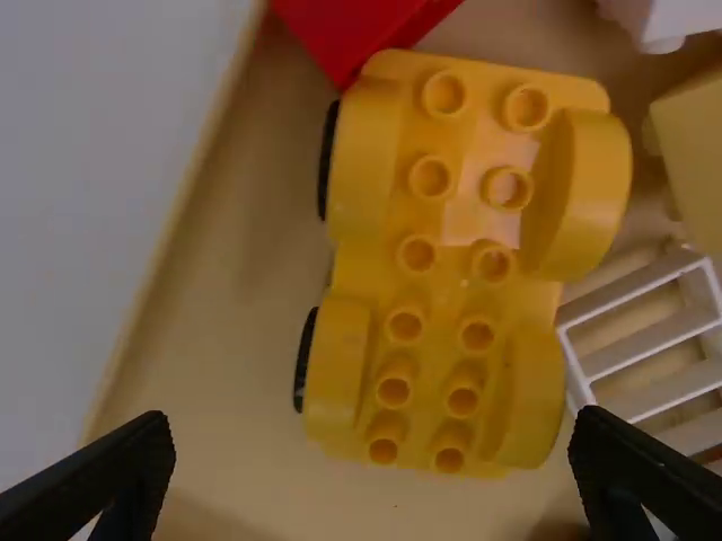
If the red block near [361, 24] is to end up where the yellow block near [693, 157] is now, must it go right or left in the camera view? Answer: right
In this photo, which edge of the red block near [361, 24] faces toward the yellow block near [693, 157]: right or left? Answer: right
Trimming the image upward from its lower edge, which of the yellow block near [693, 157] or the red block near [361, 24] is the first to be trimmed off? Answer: the yellow block
